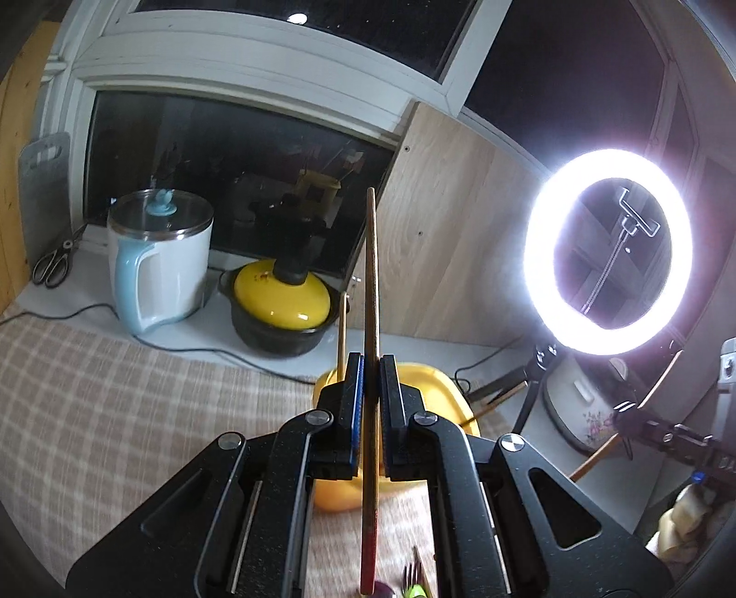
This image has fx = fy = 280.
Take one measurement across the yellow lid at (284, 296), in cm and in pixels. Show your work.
Real size ≈ 14.1 cm
Opposite edges: (235, 280), (329, 312)
Size in the image = sqrt((329 - 235)^2 + (312 - 280)^2) = 99 px
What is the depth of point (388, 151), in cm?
48.3
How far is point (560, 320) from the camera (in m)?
0.296
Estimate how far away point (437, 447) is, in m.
0.065
